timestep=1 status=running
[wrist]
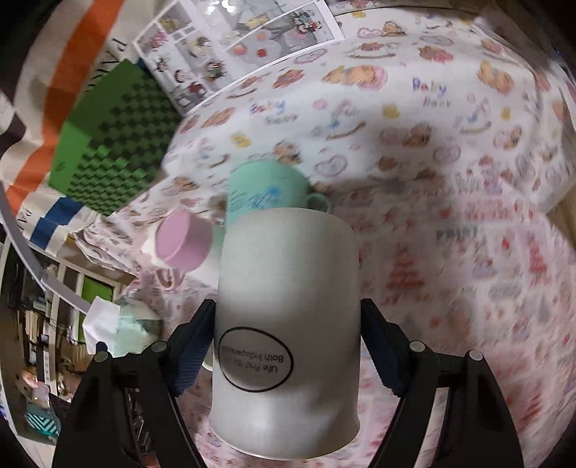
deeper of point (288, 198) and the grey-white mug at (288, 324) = point (288, 198)
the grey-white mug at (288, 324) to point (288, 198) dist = 15.3 cm
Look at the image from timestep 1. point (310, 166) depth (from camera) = 22.1 cm
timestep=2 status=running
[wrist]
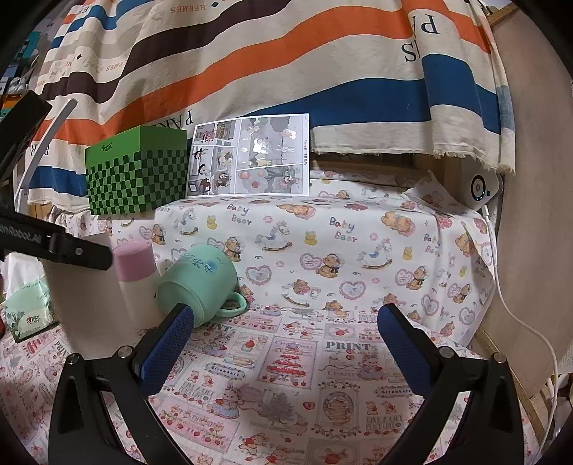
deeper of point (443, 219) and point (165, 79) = point (165, 79)
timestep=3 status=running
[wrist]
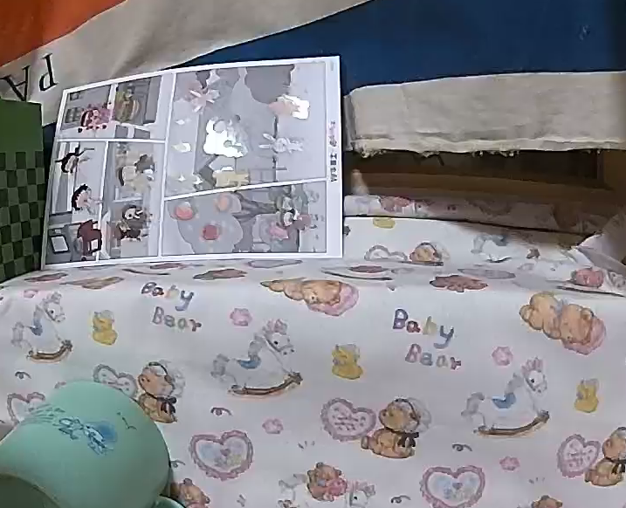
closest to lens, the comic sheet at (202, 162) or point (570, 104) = point (570, 104)
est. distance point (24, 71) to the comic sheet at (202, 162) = 19.9 cm
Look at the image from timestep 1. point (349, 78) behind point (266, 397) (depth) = 6.0 cm
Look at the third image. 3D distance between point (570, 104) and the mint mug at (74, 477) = 32.3 cm
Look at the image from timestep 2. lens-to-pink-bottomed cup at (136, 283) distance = 22.8 cm
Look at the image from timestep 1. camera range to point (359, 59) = 12.7 cm
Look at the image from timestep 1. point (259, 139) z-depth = 18.5 cm
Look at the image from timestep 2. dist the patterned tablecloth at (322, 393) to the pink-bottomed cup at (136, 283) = 24.8 cm
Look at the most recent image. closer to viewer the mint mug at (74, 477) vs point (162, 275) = the mint mug at (74, 477)
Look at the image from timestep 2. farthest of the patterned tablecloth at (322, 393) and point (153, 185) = point (153, 185)
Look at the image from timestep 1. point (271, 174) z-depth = 21.1 cm
